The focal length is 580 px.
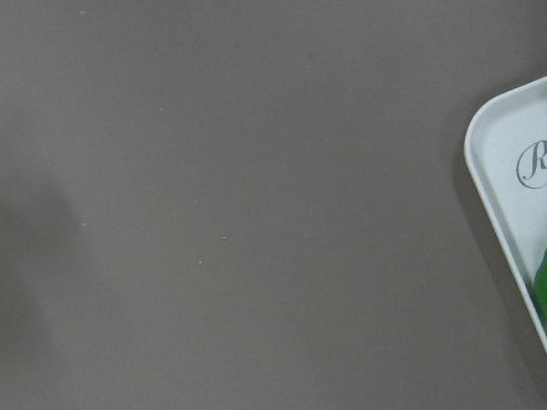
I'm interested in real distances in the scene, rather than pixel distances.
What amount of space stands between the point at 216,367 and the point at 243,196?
4.27 inches

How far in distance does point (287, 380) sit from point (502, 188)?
7.10 inches

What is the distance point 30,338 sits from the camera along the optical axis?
364 mm

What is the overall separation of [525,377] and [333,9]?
0.854 feet

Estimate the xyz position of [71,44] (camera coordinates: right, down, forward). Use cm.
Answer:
(-13.0, -10.3, 37.4)

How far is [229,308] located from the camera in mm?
363

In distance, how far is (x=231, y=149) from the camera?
1.208ft

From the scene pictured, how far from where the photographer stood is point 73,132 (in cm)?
37.1

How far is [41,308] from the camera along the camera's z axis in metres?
0.36

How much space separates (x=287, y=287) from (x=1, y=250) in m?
0.18

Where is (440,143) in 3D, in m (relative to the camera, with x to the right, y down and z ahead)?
(0.105, -0.039, 0.366)

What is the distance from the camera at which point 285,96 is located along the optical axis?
1.212ft

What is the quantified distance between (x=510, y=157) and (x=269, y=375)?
204 mm

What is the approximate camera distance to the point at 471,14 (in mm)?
370

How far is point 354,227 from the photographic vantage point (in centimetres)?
36.4

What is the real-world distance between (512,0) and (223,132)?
0.662 feet

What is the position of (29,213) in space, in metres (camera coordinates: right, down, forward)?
(-0.156, 0.005, 0.368)

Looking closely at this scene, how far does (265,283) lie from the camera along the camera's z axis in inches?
14.29
